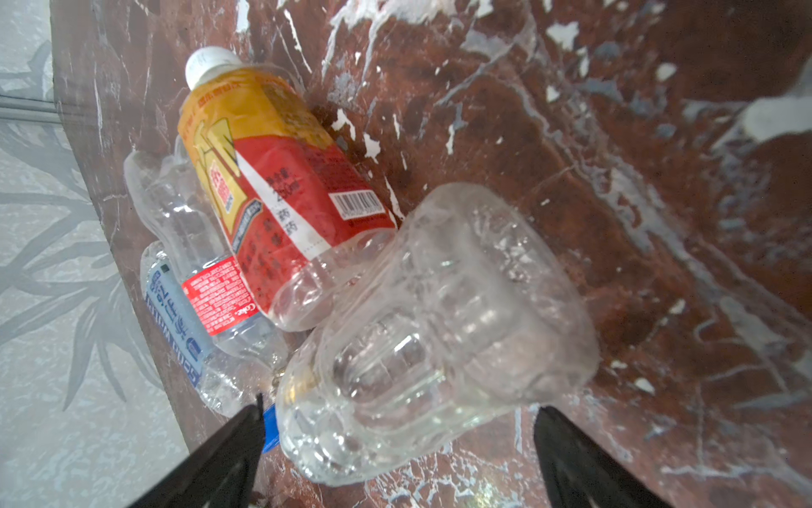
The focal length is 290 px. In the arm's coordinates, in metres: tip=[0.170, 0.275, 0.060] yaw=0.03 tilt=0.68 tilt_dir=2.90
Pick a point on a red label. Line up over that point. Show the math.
Red label: at (221, 299)
Where the gripper would land: (392, 420)
Offset right in the image ≈ -0.111 m
Offset up in the image ≈ 0.011 m
Image right, in the arm's axes = (cos(yaw), sin(yaw)) = (cos(0.03), sin(0.03)) = (1.000, 0.030)
Image up, in the arm's axes = (-sin(yaw), cos(yaw)) = (-0.030, 1.000)
Move = offset right × image right + offset up × image up = -0.111 × (1.000, 0.030) + 0.011 × (-0.030, 1.000) = (-0.111, 0.008) m
New position = tip + move = (0.170, 0.275) + (-0.111, 0.008) = (0.059, 0.283) m
Distance to move = √((-0.111)² + 0.008²) = 0.111 m
Already lined up (within 0.02 m)? 0.111 ≥ 0.02, so no
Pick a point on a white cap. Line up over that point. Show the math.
White cap: at (209, 57)
Where the gripper would land: (392, 420)
Offset right in the image ≈ -0.121 m
Offset up in the image ≈ 0.121 m
Image right, in the arm's axes = (cos(yaw), sin(yaw)) = (cos(0.03), sin(0.03)) = (1.000, 0.030)
Image up, in the arm's axes = (-sin(yaw), cos(yaw)) = (-0.030, 1.000)
Move = offset right × image right + offset up × image up = -0.121 × (1.000, 0.030) + 0.121 × (-0.030, 1.000) = (-0.125, 0.117) m
New position = tip + move = (0.170, 0.275) + (-0.125, 0.117) = (0.045, 0.392) m
Distance to move = √((-0.125)² + 0.117²) = 0.171 m
Already lined up (within 0.02 m)? 0.171 ≥ 0.02, so no
